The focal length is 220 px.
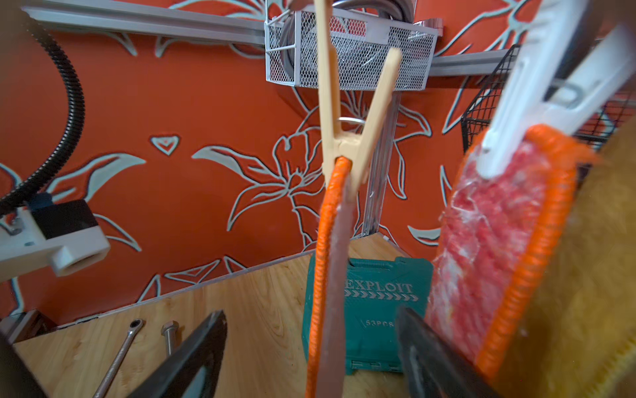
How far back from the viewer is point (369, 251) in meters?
0.548

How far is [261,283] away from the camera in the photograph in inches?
17.77

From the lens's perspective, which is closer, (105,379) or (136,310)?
(105,379)

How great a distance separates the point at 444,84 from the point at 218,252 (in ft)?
1.873

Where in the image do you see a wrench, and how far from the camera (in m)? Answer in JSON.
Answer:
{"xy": [124, 351], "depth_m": 0.326}

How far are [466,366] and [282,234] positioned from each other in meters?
0.511

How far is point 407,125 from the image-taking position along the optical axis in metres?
0.522

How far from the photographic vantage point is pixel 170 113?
14.81 inches

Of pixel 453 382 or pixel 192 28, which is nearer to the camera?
pixel 453 382

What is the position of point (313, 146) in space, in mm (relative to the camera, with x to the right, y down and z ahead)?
(5, -103, 512)

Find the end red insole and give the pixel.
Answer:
(327, 275)

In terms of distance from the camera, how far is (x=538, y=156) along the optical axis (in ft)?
0.252

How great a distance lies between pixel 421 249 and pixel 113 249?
0.645 meters

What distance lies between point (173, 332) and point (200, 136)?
30.4cm

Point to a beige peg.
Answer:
[347, 148]

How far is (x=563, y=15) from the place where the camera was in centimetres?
7.2

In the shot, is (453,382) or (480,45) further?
(480,45)

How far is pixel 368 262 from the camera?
1.429 feet

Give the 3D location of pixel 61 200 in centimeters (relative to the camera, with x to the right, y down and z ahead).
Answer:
(-39.9, 1.0, 35.5)

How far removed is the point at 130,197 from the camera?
39.4 cm
